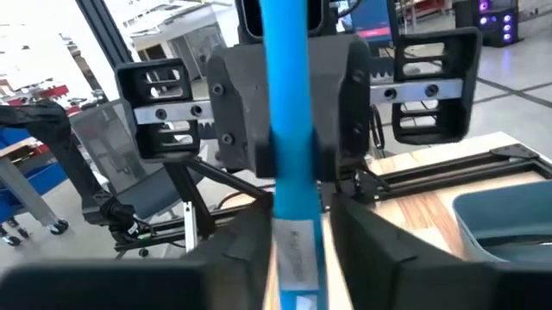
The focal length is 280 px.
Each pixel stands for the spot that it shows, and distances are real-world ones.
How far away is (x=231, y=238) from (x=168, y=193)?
1.818 m

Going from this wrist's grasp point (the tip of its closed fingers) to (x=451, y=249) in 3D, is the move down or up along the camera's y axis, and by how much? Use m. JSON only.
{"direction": "down", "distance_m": 0.137}

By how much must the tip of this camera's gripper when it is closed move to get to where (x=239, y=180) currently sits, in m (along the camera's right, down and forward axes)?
(-0.095, 0.038, 0.534)

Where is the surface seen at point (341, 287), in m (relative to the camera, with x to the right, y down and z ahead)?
(0.109, 0.218, 0.464)

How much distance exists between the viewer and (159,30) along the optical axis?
513.5 cm

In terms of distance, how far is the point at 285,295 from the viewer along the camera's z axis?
91 millimetres

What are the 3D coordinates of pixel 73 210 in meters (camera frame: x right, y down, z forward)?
(-2.480, 0.669, 3.403)

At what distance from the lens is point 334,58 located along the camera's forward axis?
121 mm

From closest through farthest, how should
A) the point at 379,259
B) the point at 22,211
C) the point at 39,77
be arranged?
1. the point at 379,259
2. the point at 22,211
3. the point at 39,77

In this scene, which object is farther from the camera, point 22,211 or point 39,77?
point 39,77

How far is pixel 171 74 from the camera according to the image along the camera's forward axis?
0.161m

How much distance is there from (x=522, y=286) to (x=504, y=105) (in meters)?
3.274

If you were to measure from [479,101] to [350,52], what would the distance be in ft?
10.941

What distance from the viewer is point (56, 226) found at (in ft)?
9.640

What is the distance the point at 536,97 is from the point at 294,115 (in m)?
3.351

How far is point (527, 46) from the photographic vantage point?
3618 millimetres

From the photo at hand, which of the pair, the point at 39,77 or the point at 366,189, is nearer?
the point at 366,189

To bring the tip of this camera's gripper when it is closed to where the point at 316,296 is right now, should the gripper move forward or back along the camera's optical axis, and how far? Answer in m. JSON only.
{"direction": "back", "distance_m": 0.018}

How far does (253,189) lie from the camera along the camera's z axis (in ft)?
2.119

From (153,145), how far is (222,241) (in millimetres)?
125

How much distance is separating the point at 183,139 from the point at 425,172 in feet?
2.030

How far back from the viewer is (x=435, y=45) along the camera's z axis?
145 mm

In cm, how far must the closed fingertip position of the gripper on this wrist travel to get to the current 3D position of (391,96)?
8.1

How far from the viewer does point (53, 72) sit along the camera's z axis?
4.548m

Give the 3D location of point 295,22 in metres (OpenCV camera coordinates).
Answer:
(0.005, -0.037, 0.079)

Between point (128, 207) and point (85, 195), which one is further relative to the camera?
point (128, 207)

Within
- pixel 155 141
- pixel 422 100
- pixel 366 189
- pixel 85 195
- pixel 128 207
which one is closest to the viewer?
pixel 422 100
